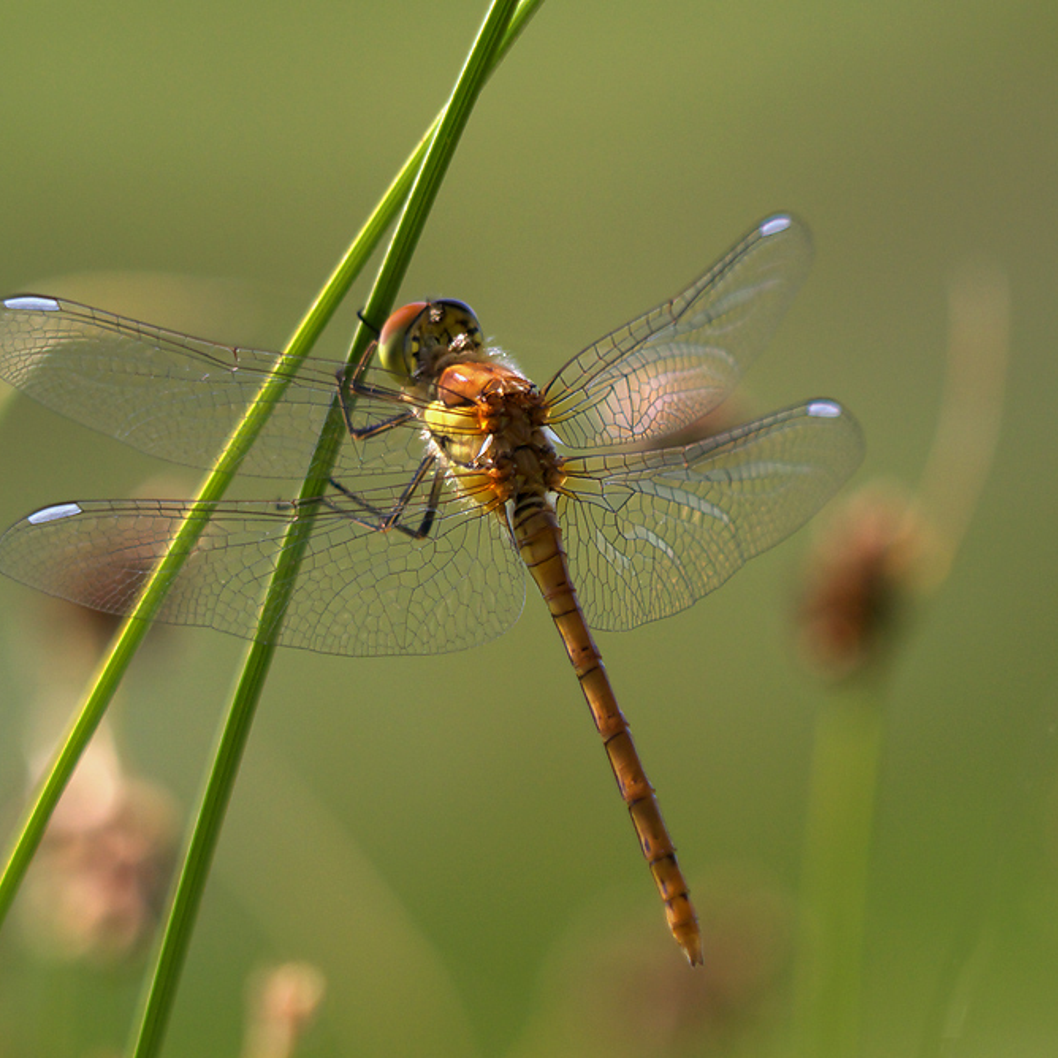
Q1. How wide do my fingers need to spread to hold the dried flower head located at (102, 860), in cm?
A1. 0.9

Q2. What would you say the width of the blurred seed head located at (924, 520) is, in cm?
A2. 0.8

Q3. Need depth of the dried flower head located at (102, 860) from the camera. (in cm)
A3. 9.4

